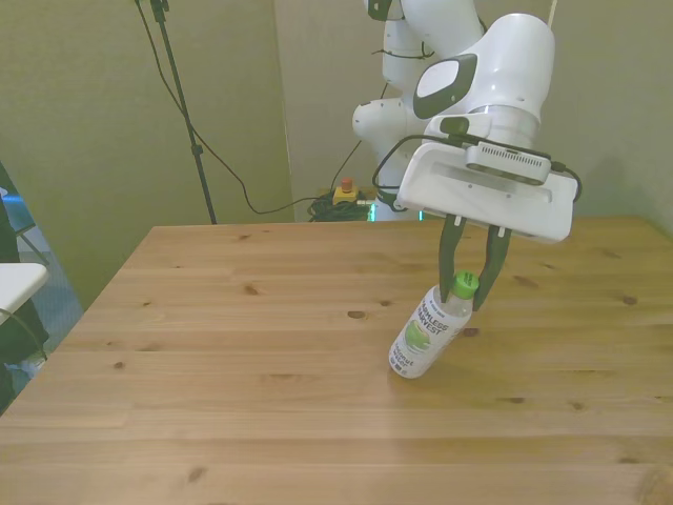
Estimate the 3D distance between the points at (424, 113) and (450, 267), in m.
0.216
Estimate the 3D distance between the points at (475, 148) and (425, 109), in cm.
10.7
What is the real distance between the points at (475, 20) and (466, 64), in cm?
20.8
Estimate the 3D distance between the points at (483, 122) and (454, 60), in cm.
10.7
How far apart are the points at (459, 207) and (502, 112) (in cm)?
11.3
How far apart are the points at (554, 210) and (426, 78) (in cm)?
23.8
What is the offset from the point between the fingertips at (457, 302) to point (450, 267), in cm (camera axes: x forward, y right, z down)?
-0.7, -1.0, -4.1
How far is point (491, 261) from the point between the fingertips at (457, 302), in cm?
6.0
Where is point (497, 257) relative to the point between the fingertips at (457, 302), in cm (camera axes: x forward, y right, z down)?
-0.8, 4.3, -5.3
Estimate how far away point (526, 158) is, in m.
0.459
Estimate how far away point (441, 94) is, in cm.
51.3
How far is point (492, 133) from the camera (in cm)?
45.4
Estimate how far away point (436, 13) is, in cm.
63.6
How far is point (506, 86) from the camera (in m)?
0.461
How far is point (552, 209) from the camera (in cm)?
46.5
